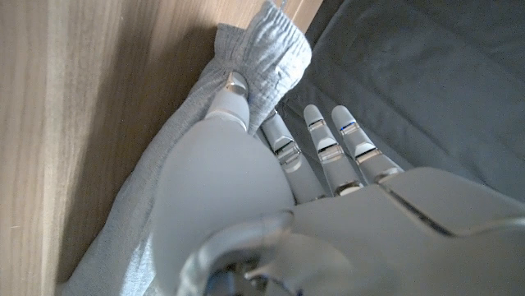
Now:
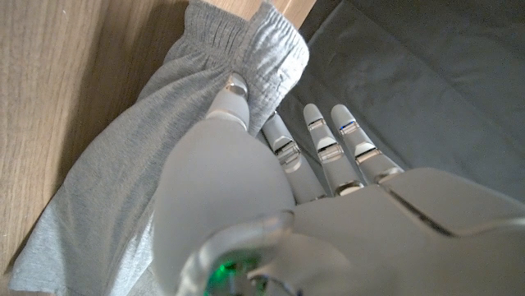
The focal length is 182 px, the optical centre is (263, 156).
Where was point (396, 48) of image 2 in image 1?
[423, 23]
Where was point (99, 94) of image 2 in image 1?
[148, 98]
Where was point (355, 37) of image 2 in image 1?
[377, 16]
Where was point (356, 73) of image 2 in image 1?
[380, 54]
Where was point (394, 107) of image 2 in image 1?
[423, 86]
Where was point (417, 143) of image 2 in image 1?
[450, 122]
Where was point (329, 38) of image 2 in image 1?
[348, 20]
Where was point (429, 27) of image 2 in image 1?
out of view
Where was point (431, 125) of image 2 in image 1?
[466, 101]
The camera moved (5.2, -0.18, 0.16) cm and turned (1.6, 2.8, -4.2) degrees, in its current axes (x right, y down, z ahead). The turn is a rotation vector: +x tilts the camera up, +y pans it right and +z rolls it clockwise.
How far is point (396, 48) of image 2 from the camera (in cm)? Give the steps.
In image 1: (423, 23)
Lens distortion: small, but non-square pixels can throw off triangulation
Estimated depth ≈ 54.0 cm
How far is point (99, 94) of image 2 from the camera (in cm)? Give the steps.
In image 1: (148, 98)
Lens distortion: small
Without the rotation = (148, 98) rotated by (-1.6, -2.8, 4.2) degrees = (141, 93)
Shift in x = 141 - 99 = 42 px
Pixels from centre = 141 - 263 = -122 px
Depth = (focal length × move right - pixels from centre × move ahead) / shift = (182 × 5.2 - (-122) × 0.16) / 42 = (946.4 - (-19.52)) / 42 = 965.92 / 42 = 23.0 cm
